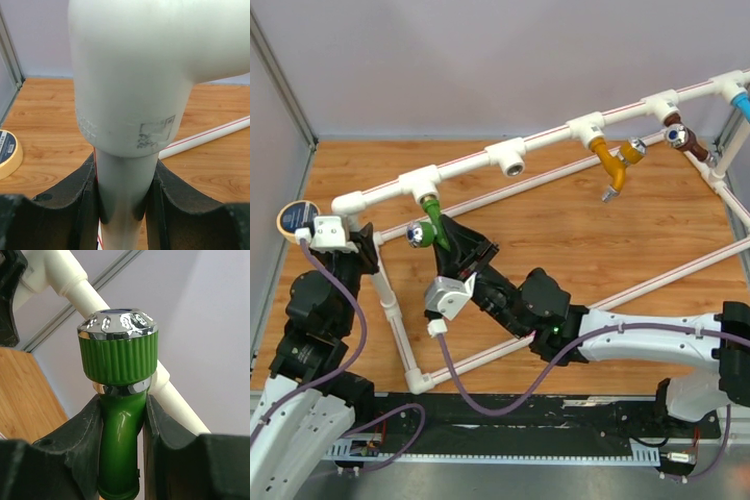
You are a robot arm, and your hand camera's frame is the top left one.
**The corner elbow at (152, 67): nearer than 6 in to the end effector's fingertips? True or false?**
true

